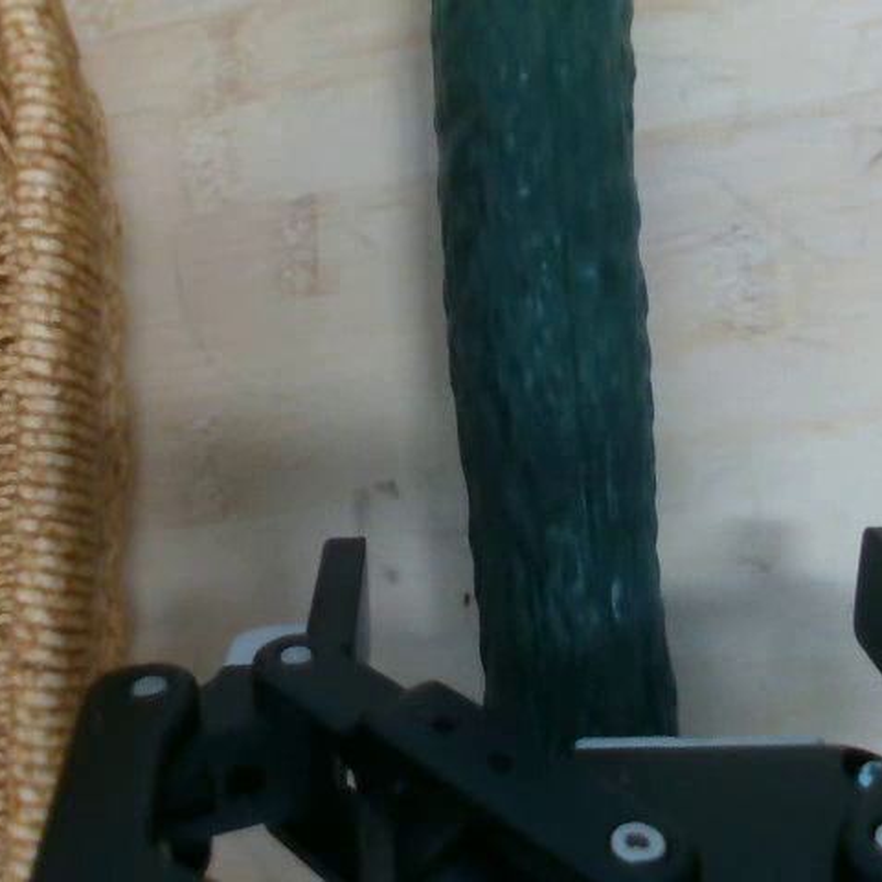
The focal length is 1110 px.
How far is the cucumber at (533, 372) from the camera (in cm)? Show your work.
True span ~ 3.7 cm
Endpoints: (452, 378), (650, 365)
Span in the image = sqrt((650 - 452)**2 + (378 - 365)**2) = 198 px
Distance = focal length * true span / span in the image = 1110 * 3.7 / 198 = 20.7 cm
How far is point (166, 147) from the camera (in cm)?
25.8
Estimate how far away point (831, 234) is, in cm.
23.1
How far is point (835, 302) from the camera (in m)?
0.229
